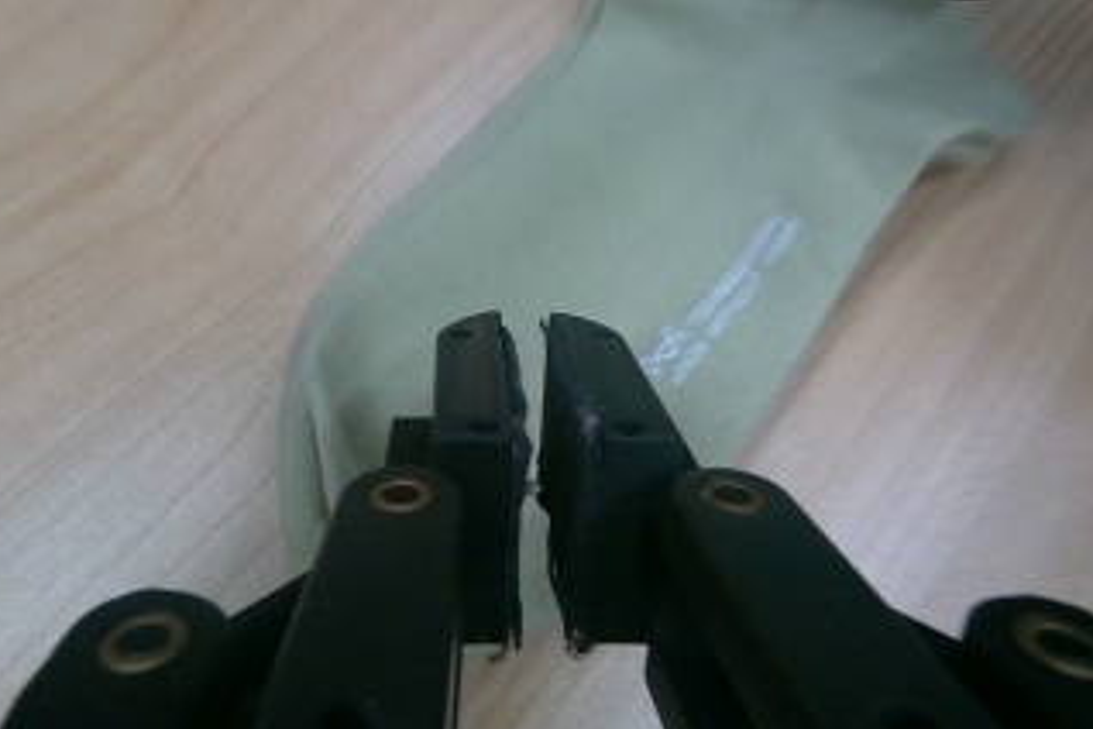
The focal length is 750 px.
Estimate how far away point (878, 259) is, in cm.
16.2
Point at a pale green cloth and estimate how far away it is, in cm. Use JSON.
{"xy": [665, 201], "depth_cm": 16.3}
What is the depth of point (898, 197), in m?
0.17
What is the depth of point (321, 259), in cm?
16.1
